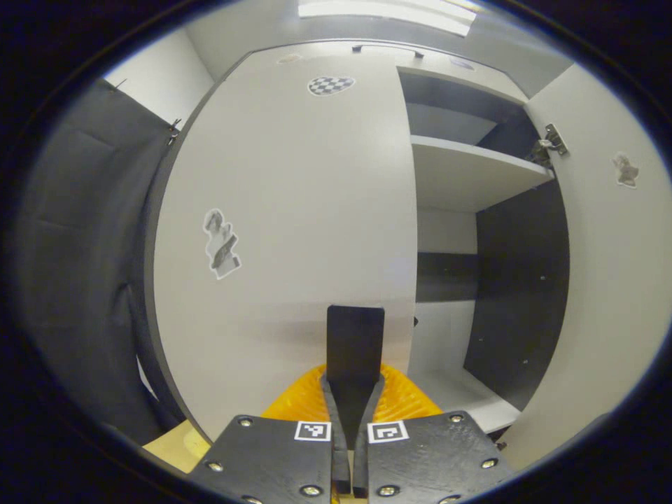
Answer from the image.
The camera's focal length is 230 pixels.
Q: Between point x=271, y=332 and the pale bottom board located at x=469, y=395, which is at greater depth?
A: pale bottom board located at x=469, y=395
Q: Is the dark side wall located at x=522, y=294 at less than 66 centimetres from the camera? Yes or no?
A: yes
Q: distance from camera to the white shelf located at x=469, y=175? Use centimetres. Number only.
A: 25.8
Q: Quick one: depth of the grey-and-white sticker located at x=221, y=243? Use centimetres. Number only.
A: 18.2
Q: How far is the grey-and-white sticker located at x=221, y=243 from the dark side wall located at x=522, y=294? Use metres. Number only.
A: 0.433
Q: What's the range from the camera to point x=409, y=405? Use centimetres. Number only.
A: 8.0
